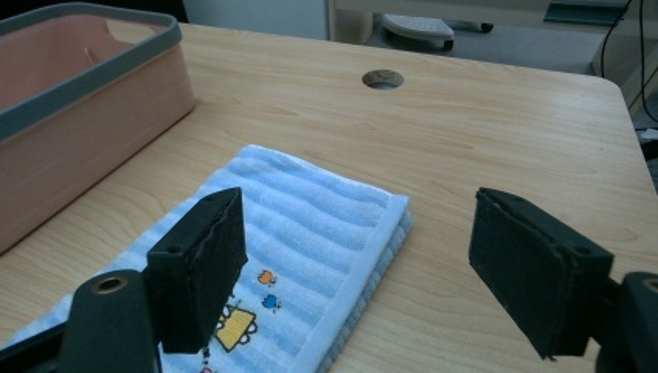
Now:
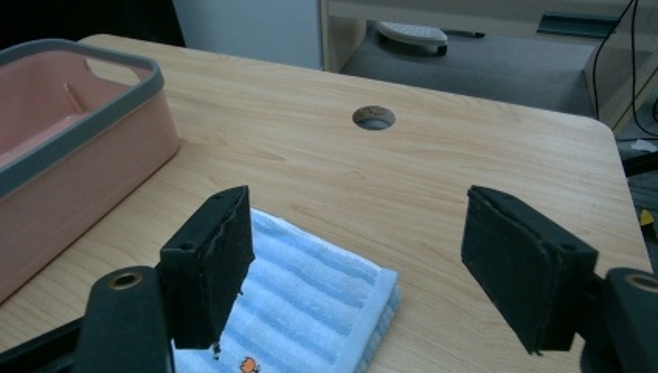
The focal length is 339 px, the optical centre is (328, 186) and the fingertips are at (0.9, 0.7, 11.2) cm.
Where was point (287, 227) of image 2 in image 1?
[301, 163]
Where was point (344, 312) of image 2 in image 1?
[357, 232]
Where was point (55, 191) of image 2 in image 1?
[81, 128]
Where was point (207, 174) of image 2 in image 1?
[222, 128]
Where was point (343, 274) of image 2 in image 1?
[356, 201]
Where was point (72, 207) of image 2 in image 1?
[96, 147]
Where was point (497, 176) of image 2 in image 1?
[504, 126]
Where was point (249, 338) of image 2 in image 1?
[265, 254]
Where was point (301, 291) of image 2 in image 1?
[315, 217]
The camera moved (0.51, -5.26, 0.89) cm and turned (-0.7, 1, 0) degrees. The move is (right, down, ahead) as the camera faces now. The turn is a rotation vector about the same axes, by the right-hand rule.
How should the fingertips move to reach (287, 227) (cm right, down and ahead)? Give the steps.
Match in image 1: (301, 163)
Lens distortion: small
Without the rotation = (301, 163) rotated by (0.7, -1, 0) degrees = (295, 159)
Parallax in y = 159 - 227 = -68 px
Pixels from centre = 159 - 186 = -27 px
Depth = (focal length · move down - pixels from centre · move ahead) / parallax = (339 · (-5.26) - (-27) · 0.89) / (-68) = (-1783.14 - (-24.03)) / (-68) = -1759.11 / (-68) = 25.9 cm
Right of the camera = (x - centre x) · depth / focal length = (287 - 328) · 25.9 / 339 = -3.1 cm
Down from the camera = (y - centre y) · depth / focal length = (227 - 186) · 25.9 / 339 = 3.1 cm
Offset = (right, down, depth) - fingertips = (-3.1, 3.1, 25.9) - (0.9, 0.7, 11.2) = (-4.0, 2.4, 14.7) cm
Between the fingers? no
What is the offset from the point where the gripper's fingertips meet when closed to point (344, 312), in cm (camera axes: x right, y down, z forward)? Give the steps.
Match in image 1: (357, 232)
Lens distortion: small
Without the rotation = (357, 232) rotated by (0.7, -1, 0) degrees = (351, 228)
Parallax in y = 228 - 312 = -84 px
Pixels from centre = 228 - 186 = 42 px
Depth = (focal length · move down - pixels from centre · move ahead) / parallax = (339 · (-5.26) - 42 · 0.89) / (-84) = (-1783.14 - 37.38) / (-84) = -1820.52 / (-84) = 21.7 cm
Right of the camera = (x - centre x) · depth / focal length = (344 - 328) · 21.7 / 339 = 1.0 cm
Down from the camera = (y - centre y) · depth / focal length = (312 - 186) · 21.7 / 339 = 8.1 cm
Offset = (right, down, depth) - fingertips = (1.0, 8.1, 21.7) - (0.9, 0.7, 11.2) = (0.1, 7.4, 10.5) cm
Between the fingers? no
